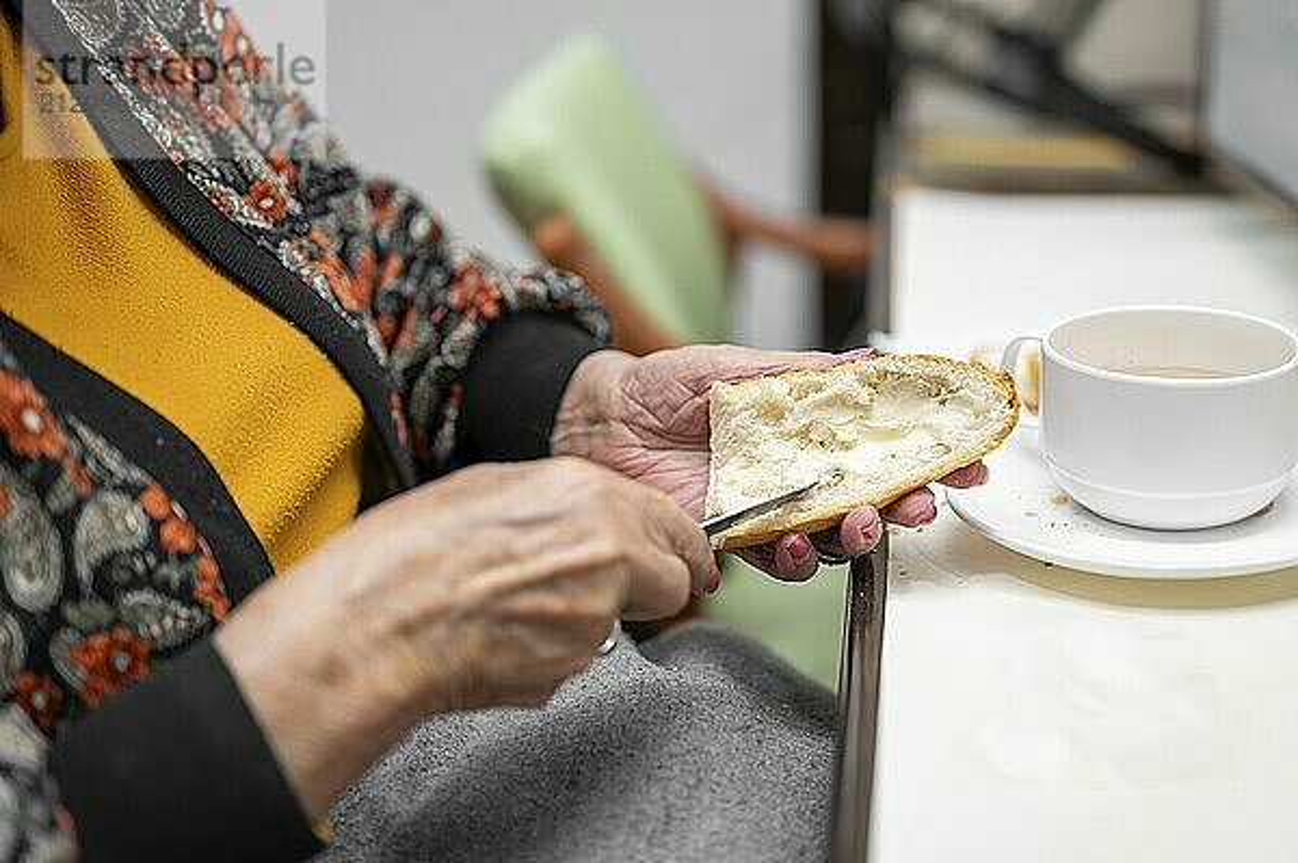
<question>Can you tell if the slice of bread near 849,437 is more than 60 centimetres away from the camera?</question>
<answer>Yes</answer>
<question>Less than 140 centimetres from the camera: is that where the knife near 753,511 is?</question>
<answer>Yes</answer>
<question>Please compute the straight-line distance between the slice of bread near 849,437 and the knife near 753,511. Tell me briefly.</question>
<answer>The distance from the slice of bread near 849,437 to the knife near 753,511 is 6.5 centimetres.</answer>
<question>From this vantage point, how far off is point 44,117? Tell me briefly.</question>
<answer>Looking through the camera, point 44,117 is about 101.0 centimetres away.</answer>
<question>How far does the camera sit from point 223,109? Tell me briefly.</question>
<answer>Looking through the camera, point 223,109 is about 113.1 centimetres away.</answer>
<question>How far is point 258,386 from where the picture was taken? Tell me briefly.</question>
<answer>The distance from the camera to point 258,386 is 103.4 centimetres.</answer>
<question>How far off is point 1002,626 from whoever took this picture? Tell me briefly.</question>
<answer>Seen from the camera, point 1002,626 lies at a depth of 97.8 centimetres.</answer>
